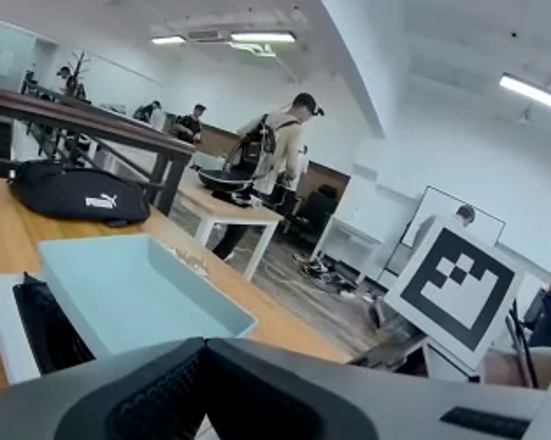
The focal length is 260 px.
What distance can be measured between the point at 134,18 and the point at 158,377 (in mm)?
6771

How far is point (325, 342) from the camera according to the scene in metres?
0.585

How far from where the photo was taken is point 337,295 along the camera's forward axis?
3.191m

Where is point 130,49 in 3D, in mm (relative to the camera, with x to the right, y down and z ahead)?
(-2996, -3843, 4595)

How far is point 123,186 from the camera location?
63.6cm

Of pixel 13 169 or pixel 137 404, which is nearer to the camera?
pixel 137 404

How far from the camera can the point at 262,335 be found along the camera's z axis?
0.499 m

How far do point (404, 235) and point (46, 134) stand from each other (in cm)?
530.3

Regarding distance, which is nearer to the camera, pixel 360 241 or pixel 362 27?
pixel 362 27

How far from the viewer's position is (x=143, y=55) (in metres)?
4.864

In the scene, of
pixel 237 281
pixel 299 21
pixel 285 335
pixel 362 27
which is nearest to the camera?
pixel 285 335

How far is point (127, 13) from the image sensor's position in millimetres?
4103

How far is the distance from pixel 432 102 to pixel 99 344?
478.9 cm

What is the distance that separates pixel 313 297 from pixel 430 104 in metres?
3.348

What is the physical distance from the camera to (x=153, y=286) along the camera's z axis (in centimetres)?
28.9

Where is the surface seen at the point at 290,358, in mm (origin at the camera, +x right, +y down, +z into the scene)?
(7, 47, 88)

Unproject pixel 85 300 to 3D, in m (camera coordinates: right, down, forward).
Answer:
(-0.177, 0.081, 0.203)

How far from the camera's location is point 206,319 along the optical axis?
287 mm

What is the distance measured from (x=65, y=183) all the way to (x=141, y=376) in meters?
0.622

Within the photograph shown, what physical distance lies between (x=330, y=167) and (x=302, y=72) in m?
1.822

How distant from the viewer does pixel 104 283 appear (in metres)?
0.240

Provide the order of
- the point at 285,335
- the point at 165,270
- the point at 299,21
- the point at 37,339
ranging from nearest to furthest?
the point at 37,339 → the point at 165,270 → the point at 285,335 → the point at 299,21

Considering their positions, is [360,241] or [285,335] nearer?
[285,335]
